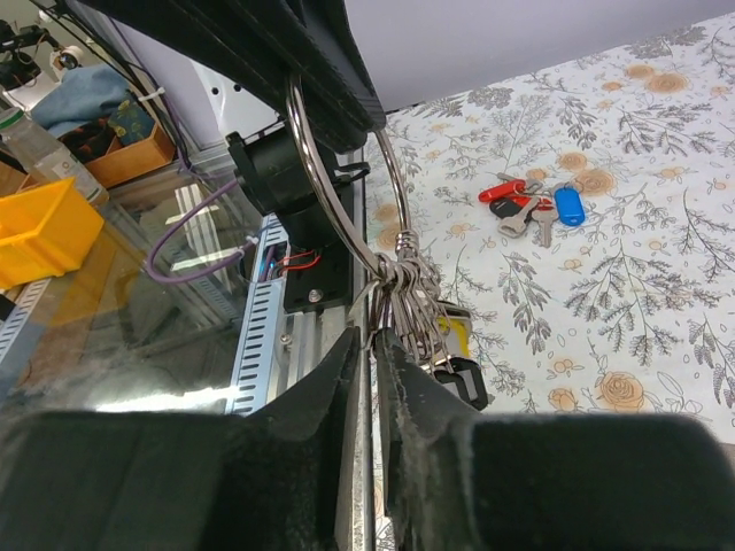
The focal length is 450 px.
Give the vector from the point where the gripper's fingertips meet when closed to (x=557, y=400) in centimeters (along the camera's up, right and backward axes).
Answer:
(-6.6, 13.2, -16.7)

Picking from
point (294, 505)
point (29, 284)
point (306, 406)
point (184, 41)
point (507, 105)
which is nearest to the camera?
point (294, 505)

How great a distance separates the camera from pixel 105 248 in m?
0.64

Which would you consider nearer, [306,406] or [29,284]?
[306,406]

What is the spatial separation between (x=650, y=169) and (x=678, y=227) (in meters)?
0.08

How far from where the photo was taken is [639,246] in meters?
0.38

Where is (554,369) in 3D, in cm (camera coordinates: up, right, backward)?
(-6.6, 13.5, -33.2)

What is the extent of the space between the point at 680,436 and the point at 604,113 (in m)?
0.56

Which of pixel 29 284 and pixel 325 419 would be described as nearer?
pixel 325 419

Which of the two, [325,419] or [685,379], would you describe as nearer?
[325,419]

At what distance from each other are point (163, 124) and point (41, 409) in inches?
17.48

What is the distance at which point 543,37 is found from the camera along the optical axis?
0.64 meters

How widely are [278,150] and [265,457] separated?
36.5cm

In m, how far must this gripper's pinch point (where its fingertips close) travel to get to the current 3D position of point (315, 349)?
0.27

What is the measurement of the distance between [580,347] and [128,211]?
66.0cm

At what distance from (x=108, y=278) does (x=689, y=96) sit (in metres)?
0.72

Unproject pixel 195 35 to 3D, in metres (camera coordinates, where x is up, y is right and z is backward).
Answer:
(0.058, -0.041, -0.105)

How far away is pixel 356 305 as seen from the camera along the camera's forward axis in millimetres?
414

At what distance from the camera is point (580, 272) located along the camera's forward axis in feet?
1.24

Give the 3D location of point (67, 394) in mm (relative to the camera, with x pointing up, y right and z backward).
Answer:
(-121, -323, -472)

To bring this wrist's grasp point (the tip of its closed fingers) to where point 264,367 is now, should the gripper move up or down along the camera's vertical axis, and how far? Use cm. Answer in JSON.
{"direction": "down", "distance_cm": 6.2}

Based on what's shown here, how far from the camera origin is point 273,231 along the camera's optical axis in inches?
21.42

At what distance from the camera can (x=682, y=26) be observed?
580 millimetres

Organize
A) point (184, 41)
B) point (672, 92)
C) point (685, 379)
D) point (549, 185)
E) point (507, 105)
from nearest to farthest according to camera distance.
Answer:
point (184, 41), point (685, 379), point (549, 185), point (672, 92), point (507, 105)

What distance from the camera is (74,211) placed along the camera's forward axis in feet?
2.03

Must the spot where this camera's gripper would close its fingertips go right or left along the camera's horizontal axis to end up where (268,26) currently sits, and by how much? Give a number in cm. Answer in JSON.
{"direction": "left", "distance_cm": 2.4}

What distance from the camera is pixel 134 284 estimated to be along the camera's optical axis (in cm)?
56.3
